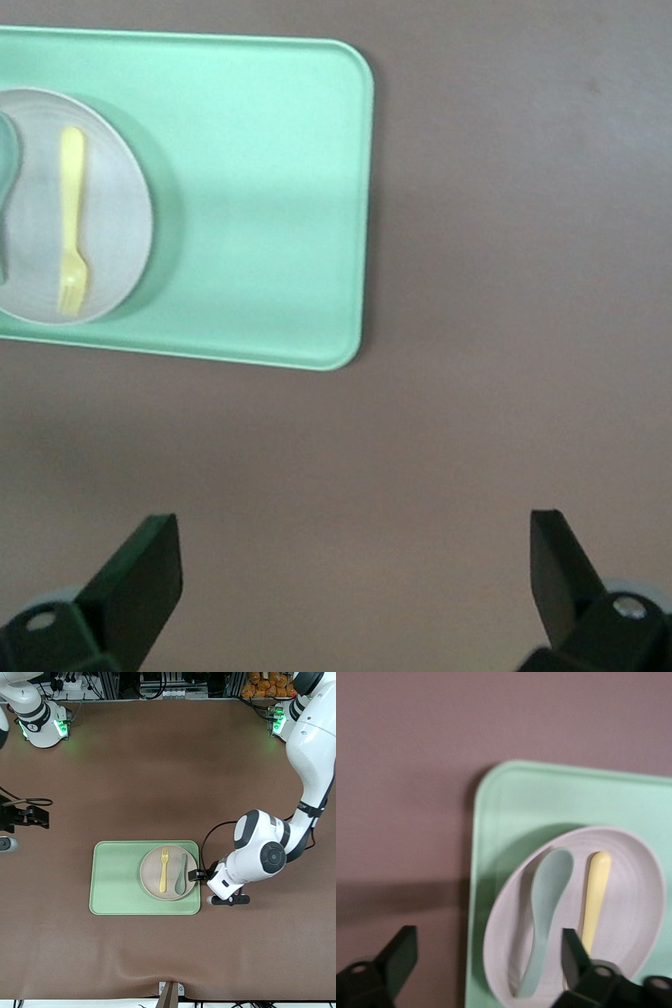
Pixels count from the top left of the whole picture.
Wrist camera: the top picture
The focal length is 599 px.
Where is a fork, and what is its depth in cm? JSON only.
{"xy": [69, 223], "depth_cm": 51.1}
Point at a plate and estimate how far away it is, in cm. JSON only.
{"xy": [114, 210], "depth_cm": 50.7}
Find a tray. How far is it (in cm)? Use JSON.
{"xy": [268, 210], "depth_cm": 49.4}
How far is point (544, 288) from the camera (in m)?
0.484
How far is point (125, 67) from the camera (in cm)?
47.9
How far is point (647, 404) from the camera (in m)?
0.497
